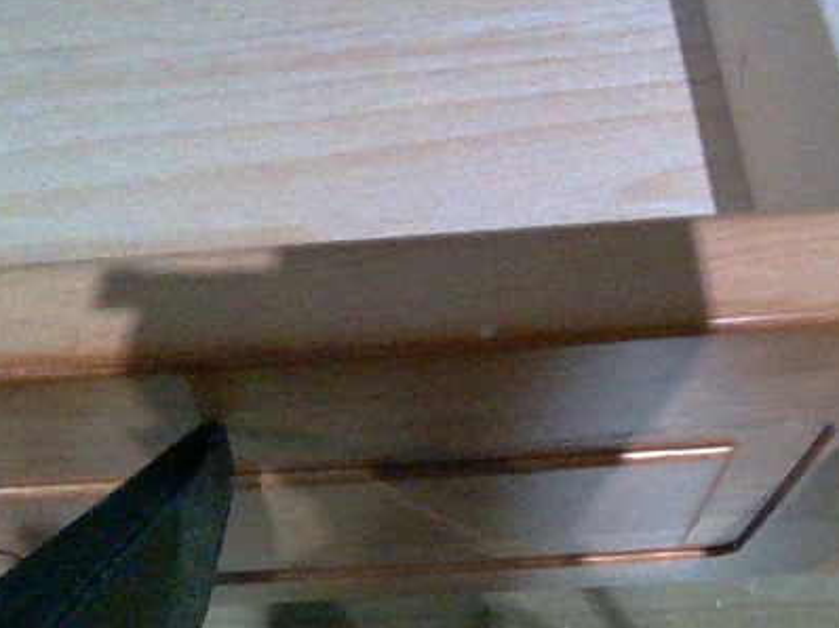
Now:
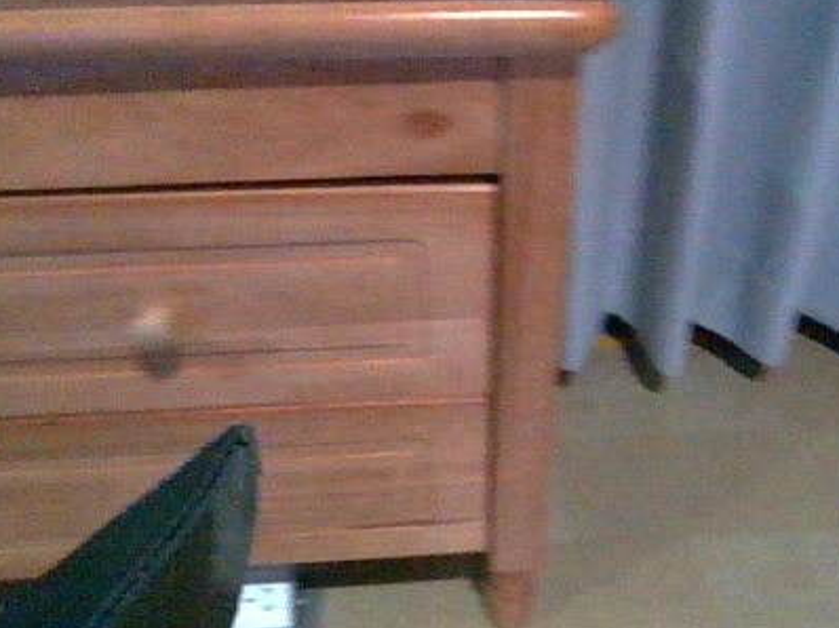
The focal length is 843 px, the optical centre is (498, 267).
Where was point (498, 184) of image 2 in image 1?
out of view
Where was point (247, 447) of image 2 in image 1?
on the gripper
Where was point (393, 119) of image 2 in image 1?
out of view
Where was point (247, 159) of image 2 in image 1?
out of view
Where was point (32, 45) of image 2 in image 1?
out of view
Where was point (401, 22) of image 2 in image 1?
out of view
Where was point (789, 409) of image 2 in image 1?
out of view
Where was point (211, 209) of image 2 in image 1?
out of view
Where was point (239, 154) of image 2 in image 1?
out of view
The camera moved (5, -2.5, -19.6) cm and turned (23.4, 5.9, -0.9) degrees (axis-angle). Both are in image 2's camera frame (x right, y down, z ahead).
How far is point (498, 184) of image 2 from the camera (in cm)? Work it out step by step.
In image 1: out of view, so can't triangulate
Depth ≈ 45.1 cm
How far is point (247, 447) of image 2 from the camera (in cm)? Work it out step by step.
In image 1: it moves with the camera, so can't triangulate
Depth ≈ 9.5 cm
